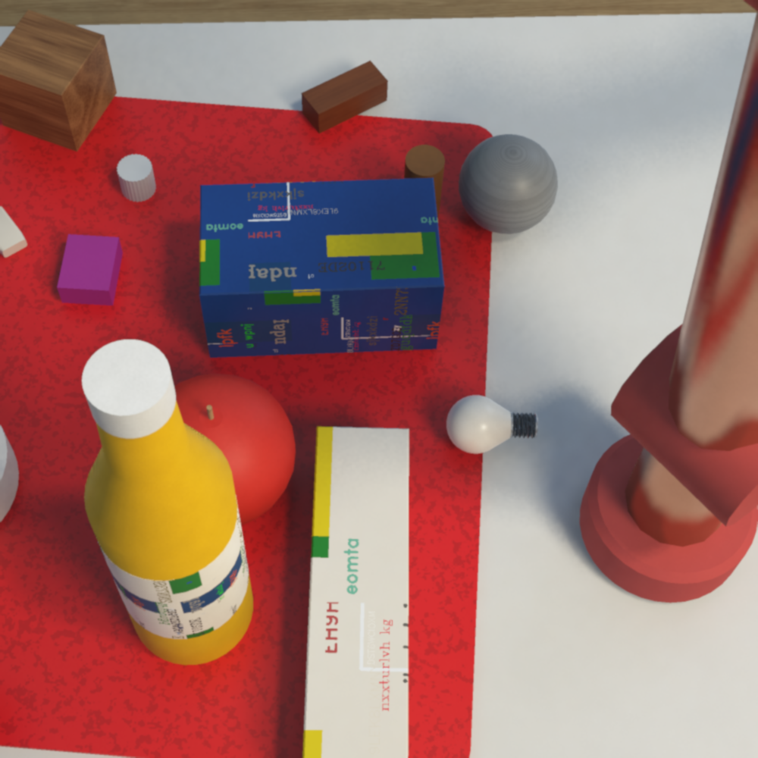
Along the camera's viewing axis, the surface at (234, 604) is 59.2 centimetres out.
As far as I can tell, the ball located at (508, 183) is 71.4 centimetres from the camera.
The block located at (54, 79) lies at roughly 74.2 centimetres from the camera.
Relative to the camera, the surface at (574, 209) sits at a depth of 77.3 centimetres.
The distance from the camera to the surface at (241, 436) is 61.3 centimetres.
The surface at (147, 120) sits 79.5 centimetres from the camera.
The photo places the surface at (258, 379) at a depth of 70.8 centimetres.
